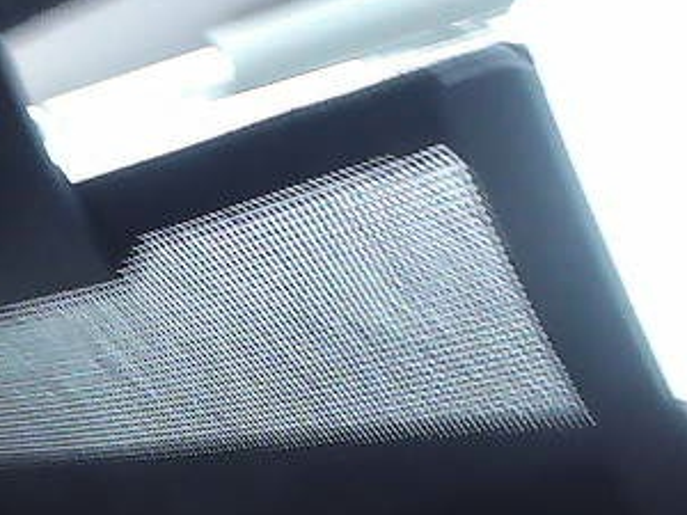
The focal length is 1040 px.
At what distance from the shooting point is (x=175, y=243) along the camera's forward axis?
0.408 m

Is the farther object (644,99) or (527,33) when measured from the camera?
(527,33)

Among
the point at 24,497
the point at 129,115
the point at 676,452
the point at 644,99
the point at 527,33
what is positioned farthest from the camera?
the point at 129,115

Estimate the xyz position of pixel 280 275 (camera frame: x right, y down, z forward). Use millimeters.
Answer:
(-26, 7, 426)

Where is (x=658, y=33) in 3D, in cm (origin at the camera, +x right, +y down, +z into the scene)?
(24.6, -17.7, 86.2)

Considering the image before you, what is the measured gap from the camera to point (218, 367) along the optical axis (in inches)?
18.73

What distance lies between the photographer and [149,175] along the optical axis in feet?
1.255

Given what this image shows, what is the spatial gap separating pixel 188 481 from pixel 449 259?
220 millimetres

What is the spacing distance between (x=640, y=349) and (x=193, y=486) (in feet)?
0.806

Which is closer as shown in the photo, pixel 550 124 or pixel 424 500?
pixel 550 124

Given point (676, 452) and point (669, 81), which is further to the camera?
point (669, 81)

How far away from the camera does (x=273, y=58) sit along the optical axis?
3.887 ft

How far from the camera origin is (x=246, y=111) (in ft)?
3.691

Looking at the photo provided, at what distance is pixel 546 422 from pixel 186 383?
0.165 meters

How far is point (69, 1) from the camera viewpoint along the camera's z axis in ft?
1.189

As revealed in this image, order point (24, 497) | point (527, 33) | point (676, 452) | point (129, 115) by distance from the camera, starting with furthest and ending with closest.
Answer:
1. point (129, 115)
2. point (527, 33)
3. point (24, 497)
4. point (676, 452)

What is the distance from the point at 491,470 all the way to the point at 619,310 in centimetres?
11.9

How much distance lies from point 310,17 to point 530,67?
83.1 cm

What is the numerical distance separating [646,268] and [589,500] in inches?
6.21

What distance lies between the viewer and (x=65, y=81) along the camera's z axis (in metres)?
1.363

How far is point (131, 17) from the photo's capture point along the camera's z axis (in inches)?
50.39

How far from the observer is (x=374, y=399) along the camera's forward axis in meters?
0.478

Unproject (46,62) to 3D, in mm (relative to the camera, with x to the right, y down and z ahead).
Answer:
(-392, -259, 1352)
